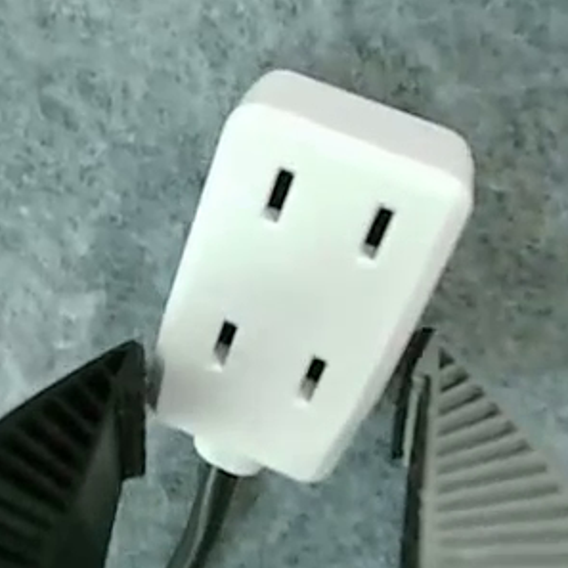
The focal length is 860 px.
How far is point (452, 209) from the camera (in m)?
0.097
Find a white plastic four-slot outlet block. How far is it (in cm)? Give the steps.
Position in the image: (312, 284)
Edges: (186, 243), (413, 328)
Size in pixels = √((413 − 186)² + (328 − 243)²) = 242 px
Physical size ≈ 3.0 cm
Distance from the camera = focal length × physical size ÷ size in pixels = 860 × 3.0 ÷ 242 = 10.7 cm
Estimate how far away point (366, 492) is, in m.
0.134
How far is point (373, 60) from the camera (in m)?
0.112
